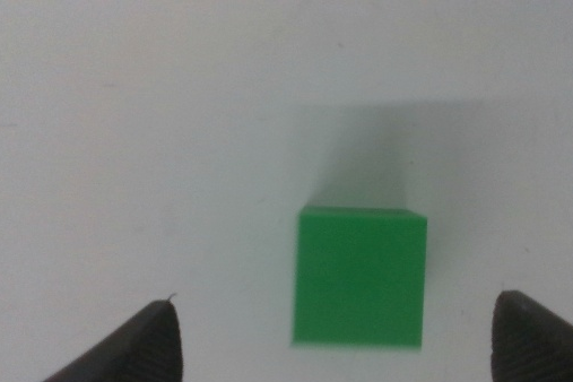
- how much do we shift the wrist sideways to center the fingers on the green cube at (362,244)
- right by 1.3 cm
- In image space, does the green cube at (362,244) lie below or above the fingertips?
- above
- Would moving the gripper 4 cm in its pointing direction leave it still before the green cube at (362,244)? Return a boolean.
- true
